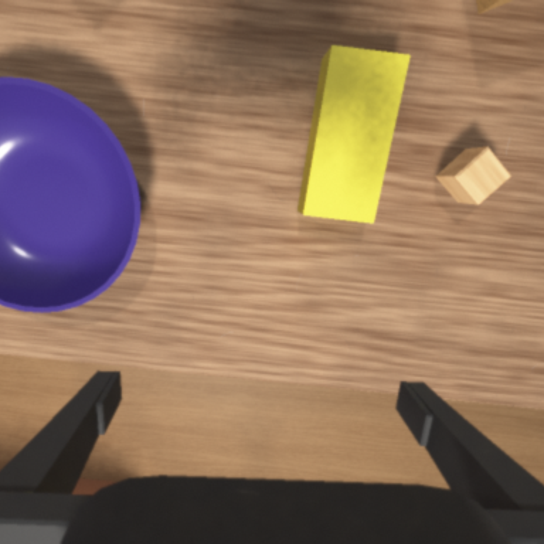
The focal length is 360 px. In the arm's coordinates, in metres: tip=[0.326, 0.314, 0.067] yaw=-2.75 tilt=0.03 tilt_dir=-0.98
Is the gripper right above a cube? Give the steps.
Cube: at (473, 176)
Going straight down, the gripper lands at: (248, 286)
Error right in the picture ~ 0.113 m
Error up in the picture ~ 0.070 m
Picture right, in the arm's axes = (cos(yaw), sin(yaw)) = (cos(-2.75), sin(-2.75)) = (-0.924, -0.382)
Picture up, in the arm's axes = (-sin(yaw), cos(yaw)) = (0.382, -0.924)
Move = error right * picture right + error up * picture up = 0.113 * (-0.924, -0.382) + 0.070 * (0.382, -0.924) = (-0.078, -0.108) m
Target = tip + move = (0.326, 0.314) + (-0.078, -0.108) = (0.248, 0.206) m
Distance to move = sqrt((-0.078)**2 + (-0.108)**2) = 0.133 m
Lined up (within 0.02 m)? 0.133 >= 0.02, so no
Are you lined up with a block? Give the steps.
Block: at (352, 132)
Going straight down, the gripper lands at: (248, 286)
Error right in the picture ~ 0.047 m
Error up in the picture ~ 0.090 m
Picture right, in the arm's axes = (cos(yaw), sin(yaw)) = (cos(-2.75), sin(-2.75)) = (-0.924, -0.382)
Picture up, in the arm's axes = (-sin(yaw), cos(yaw)) = (0.382, -0.924)
Move = error right * picture right + error up * picture up = 0.047 * (-0.924, -0.382) + 0.090 * (0.382, -0.924) = (-0.009, -0.101) m
Target = tip + move = (0.326, 0.314) + (-0.009, -0.101) = (0.317, 0.213) m
Distance to move = sqrt((-0.009)**2 + (-0.101)**2) = 0.101 m
Lined up (within 0.02 m)? 0.101 >= 0.02, so no
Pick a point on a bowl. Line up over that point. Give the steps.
Bowl: at (24, 194)
Going straight down, the gripper lands at: (248, 286)
Error right in the picture ~ -0.134 m
Error up in the picture ~ 0.053 m
Picture right, in the arm's axes = (cos(yaw), sin(yaw)) = (cos(-2.75), sin(-2.75)) = (-0.924, -0.382)
Picture up, in the arm's axes = (-sin(yaw), cos(yaw)) = (0.382, -0.924)
Move = error right * picture right + error up * picture up = -0.134 * (-0.924, -0.382) + 0.053 * (0.382, -0.924) = (0.144, 0.002) m
Target = tip + move = (0.326, 0.314) + (0.144, 0.002) = (0.470, 0.316) m
Distance to move = sqrt(0.144**2 + 0.002**2) = 0.144 m
Lined up to begin with (within 0.02 m)? 0.144 >= 0.02, so no
